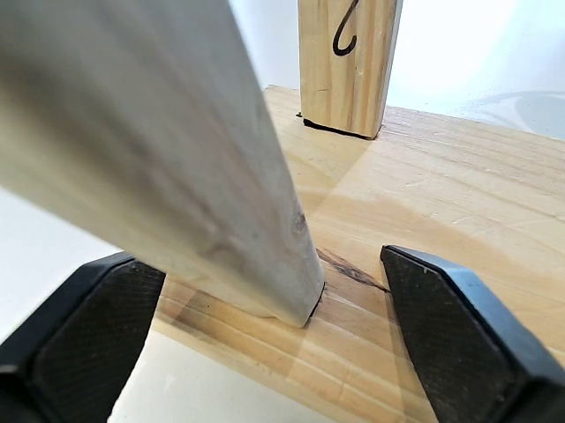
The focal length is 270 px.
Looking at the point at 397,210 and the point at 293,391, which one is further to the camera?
the point at 397,210

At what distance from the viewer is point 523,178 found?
0.13m

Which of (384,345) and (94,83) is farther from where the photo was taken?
(384,345)

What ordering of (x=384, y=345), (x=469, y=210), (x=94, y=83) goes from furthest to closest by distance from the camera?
(x=469, y=210)
(x=384, y=345)
(x=94, y=83)

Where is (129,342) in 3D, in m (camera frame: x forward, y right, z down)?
(0.076, -0.043, 0.032)

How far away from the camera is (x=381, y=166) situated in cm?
14.6

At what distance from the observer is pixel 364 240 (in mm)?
110

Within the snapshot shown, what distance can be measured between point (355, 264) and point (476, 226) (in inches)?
2.22

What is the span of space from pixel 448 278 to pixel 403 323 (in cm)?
2.5

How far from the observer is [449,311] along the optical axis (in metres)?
0.06

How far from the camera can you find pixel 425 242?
111mm

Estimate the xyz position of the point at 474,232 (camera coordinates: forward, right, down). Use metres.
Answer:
(0.111, 0.079, 0.001)

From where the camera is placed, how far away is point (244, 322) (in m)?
0.10

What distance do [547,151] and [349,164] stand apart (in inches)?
3.98

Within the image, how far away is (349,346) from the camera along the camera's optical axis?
8.6cm

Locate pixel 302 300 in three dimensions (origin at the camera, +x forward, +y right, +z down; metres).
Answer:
(0.089, 0.007, 0.023)

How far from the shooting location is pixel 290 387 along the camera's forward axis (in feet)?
0.28

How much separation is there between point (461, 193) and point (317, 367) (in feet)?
0.35

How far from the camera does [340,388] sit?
0.09 metres

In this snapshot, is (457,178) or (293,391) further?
(457,178)

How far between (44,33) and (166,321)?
9.3cm

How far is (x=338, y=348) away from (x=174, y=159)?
7.4 centimetres

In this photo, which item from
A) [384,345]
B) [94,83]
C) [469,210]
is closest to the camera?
[94,83]
